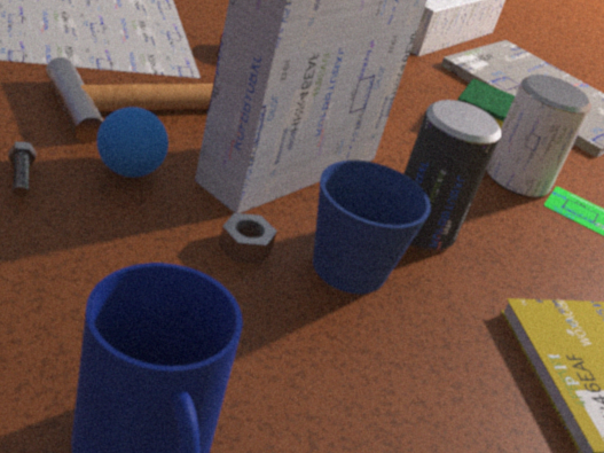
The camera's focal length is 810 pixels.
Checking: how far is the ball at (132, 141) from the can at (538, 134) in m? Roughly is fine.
0.40 m
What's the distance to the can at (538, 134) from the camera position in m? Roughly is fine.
0.80 m
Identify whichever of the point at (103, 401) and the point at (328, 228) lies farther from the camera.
the point at (328, 228)
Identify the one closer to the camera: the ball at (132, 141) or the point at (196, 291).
the point at (196, 291)
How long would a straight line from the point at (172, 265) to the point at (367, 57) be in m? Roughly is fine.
0.33 m
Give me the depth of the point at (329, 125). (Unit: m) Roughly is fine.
0.73 m
